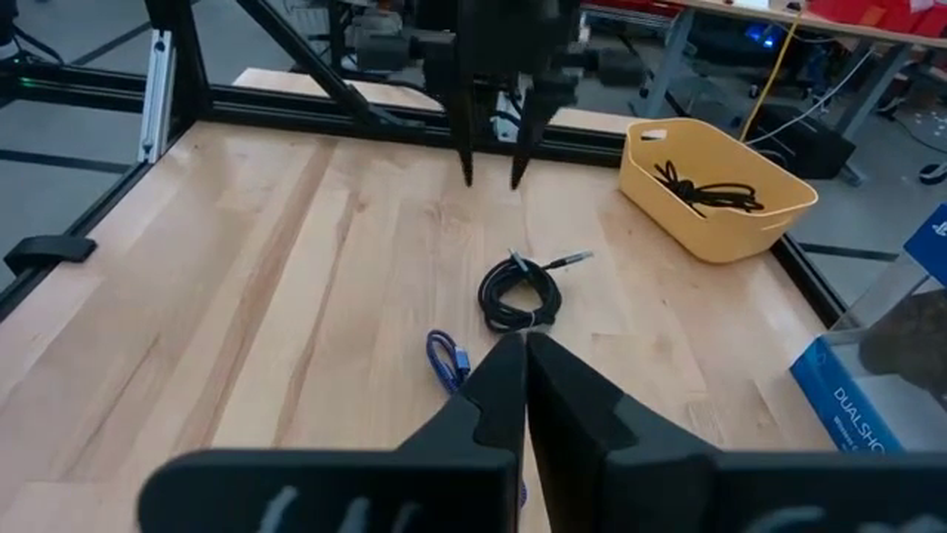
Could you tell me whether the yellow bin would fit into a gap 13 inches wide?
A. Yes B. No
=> A
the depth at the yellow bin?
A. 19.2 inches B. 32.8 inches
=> A
